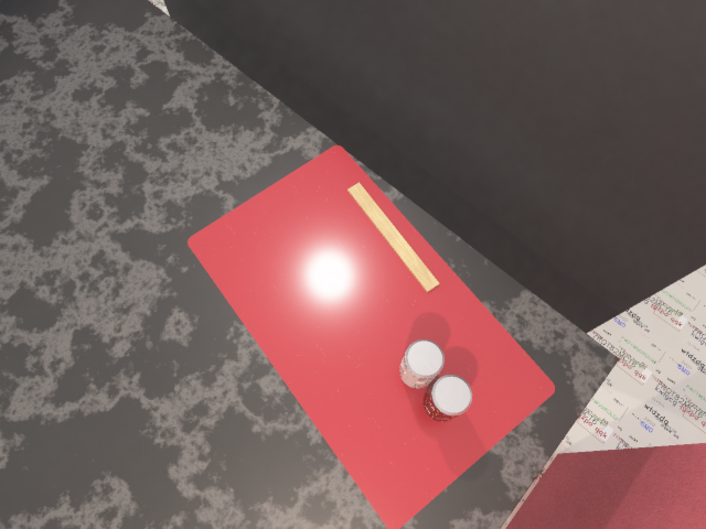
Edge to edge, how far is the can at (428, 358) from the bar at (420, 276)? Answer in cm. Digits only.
12.6
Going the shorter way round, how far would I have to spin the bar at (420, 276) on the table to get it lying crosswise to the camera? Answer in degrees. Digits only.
55
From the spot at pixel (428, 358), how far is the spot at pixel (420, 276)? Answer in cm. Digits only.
22.2
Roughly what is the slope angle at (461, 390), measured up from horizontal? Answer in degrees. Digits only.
1
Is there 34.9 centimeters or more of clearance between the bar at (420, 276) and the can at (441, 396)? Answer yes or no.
No.
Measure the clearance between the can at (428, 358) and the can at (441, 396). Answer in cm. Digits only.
0.7
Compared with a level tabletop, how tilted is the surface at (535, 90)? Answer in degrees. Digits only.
90
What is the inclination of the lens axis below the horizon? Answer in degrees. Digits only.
68
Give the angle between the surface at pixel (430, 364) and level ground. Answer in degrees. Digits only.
0
